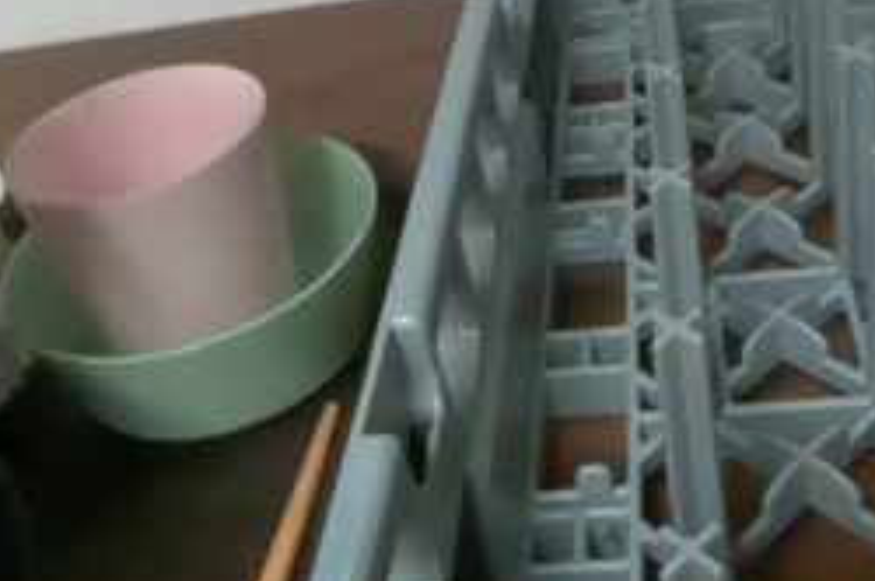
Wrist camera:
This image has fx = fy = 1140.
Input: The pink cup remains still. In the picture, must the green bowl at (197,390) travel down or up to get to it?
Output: up
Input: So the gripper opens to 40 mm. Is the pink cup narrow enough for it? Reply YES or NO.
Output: NO
